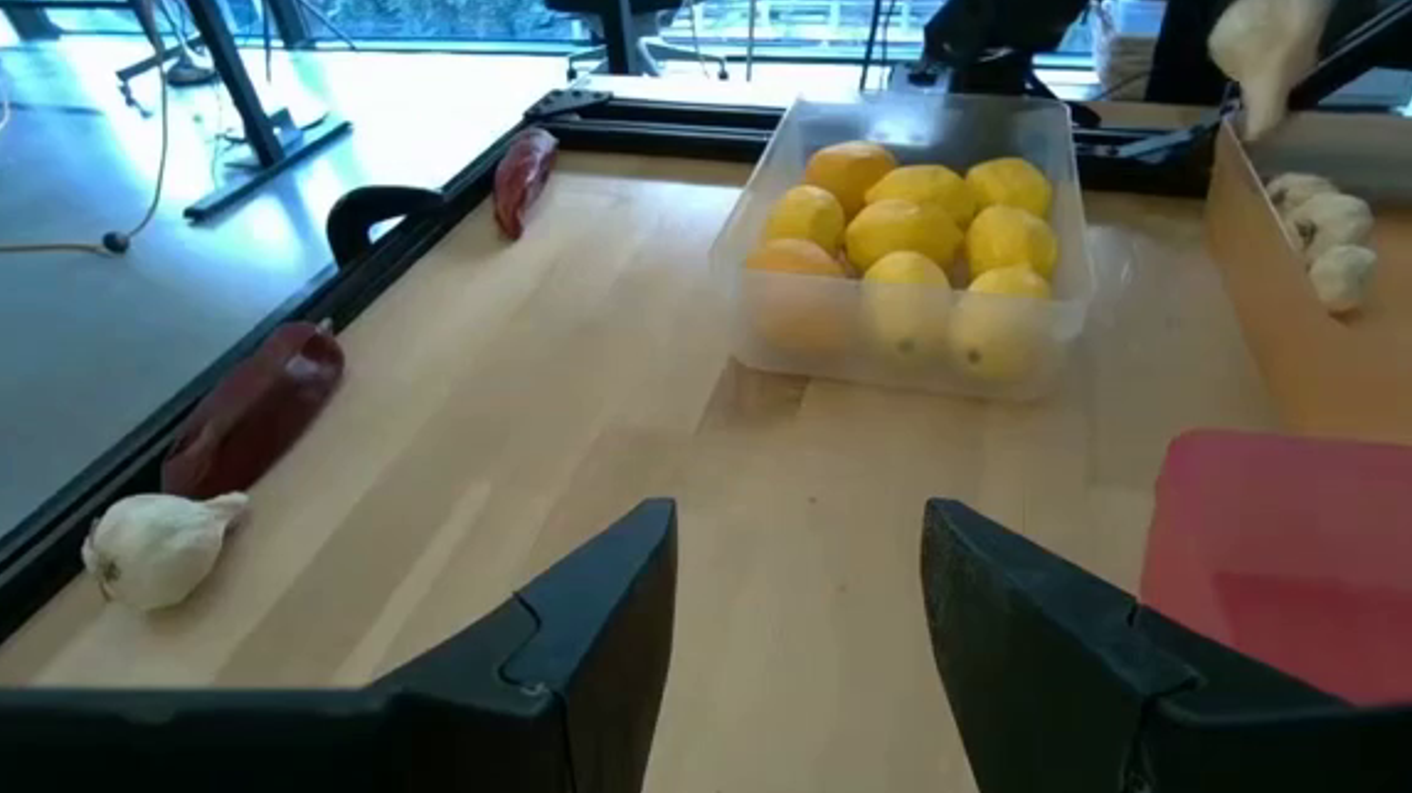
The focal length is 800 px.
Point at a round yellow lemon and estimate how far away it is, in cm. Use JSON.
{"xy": [927, 185], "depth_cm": 49.4}
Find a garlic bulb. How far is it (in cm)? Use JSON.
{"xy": [154, 545], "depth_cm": 31.6}
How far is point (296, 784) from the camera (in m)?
0.04
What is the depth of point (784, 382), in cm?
43.0
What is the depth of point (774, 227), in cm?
47.2
